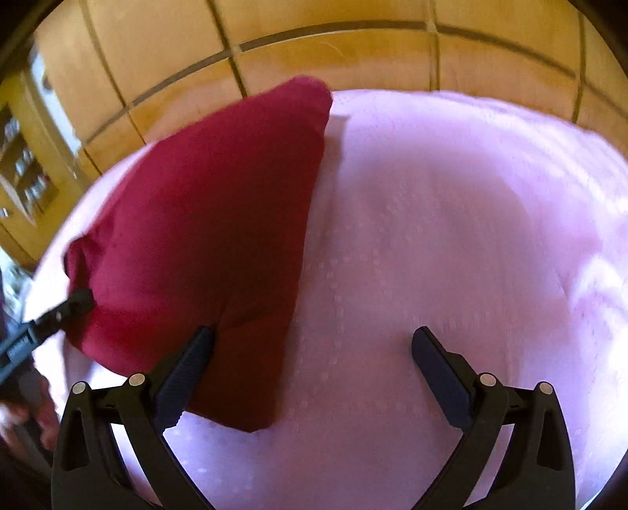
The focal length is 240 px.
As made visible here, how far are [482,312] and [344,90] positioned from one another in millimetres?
403

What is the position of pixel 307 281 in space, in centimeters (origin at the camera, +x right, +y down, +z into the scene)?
(-0.4, 1.1, 14.4)

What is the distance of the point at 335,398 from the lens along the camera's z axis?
104 mm

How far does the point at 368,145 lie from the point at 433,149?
6.3 cm

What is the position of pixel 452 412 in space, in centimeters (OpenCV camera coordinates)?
(5.0, 5.5, 6.5)

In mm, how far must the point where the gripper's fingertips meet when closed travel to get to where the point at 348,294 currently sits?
26

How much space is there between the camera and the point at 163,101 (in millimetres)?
379

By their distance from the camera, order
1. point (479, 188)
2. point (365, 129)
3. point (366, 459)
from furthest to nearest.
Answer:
point (365, 129) > point (479, 188) > point (366, 459)

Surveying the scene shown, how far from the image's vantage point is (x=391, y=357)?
0.11m

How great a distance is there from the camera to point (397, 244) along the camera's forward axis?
0.14 meters

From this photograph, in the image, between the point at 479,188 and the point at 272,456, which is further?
the point at 479,188

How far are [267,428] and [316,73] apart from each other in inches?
18.09

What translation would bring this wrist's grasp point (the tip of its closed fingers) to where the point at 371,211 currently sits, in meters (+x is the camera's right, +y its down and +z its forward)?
(0.038, -0.072, 0.033)

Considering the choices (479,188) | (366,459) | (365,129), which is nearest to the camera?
(366,459)

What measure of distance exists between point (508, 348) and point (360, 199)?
0.14m

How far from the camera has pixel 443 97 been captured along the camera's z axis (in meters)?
0.27

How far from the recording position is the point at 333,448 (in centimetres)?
8.9

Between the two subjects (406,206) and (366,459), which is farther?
(406,206)

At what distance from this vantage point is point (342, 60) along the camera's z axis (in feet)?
0.96

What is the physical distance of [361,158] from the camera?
198 millimetres

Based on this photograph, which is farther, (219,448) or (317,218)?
(317,218)

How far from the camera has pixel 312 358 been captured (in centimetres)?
11.7

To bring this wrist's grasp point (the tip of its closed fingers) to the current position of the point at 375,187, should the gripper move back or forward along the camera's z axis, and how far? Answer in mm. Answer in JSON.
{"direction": "forward", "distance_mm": 46}

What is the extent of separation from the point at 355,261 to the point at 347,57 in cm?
36.1

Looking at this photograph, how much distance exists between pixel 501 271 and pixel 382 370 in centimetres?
9.6

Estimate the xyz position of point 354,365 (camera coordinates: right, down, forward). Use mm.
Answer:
(20, 51, 112)

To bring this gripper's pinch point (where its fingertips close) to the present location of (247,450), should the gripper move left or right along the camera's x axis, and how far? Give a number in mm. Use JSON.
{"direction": "left", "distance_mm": 35}
